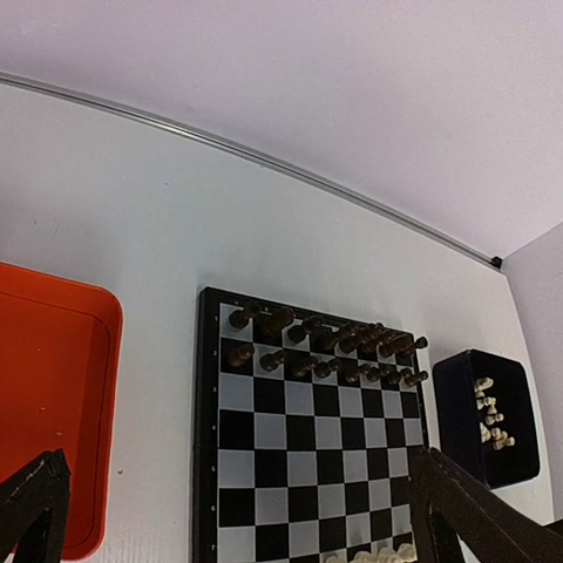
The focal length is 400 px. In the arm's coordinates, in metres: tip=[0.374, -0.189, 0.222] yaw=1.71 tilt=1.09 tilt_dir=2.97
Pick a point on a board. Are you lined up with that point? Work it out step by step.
Board: at (302, 472)
Spot straight below the gripper: (108, 482)
Error right in the image ≈ 0.170 m
Error up in the image ≈ 0.018 m
Image right, in the arm's axes = (cos(yaw), sin(yaw)) = (cos(1.71), sin(1.71)) = (-0.139, 0.990)
Image up, in the arm's axes = (-sin(yaw), cos(yaw)) = (-0.990, -0.139)
Move = error right · image right + error up · image up = 0.170 · (-0.139, 0.990) + 0.018 · (-0.990, -0.139) = (-0.041, 0.166) m
Goal = tip + move = (0.374, -0.189) + (-0.041, 0.166) = (0.333, -0.023) m
Distance to move = √((-0.041)² + 0.166²) = 0.171 m
Lined up (within 0.02 m)? 0.171 ≥ 0.02, so no
